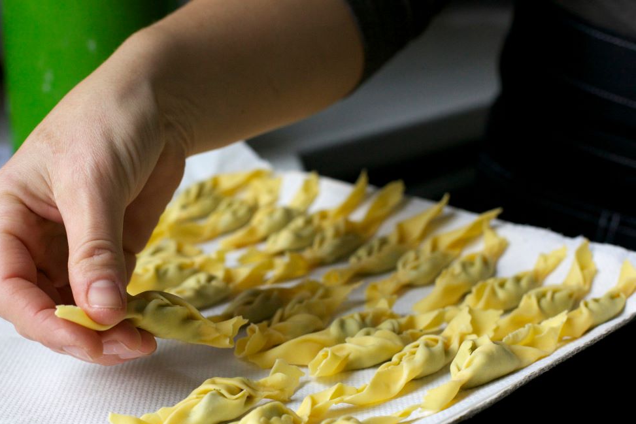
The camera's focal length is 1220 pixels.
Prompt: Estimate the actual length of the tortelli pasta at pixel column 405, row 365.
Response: Approx. 83 mm.

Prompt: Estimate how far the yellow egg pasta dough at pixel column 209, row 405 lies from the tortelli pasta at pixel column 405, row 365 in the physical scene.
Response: Approx. 76 mm.

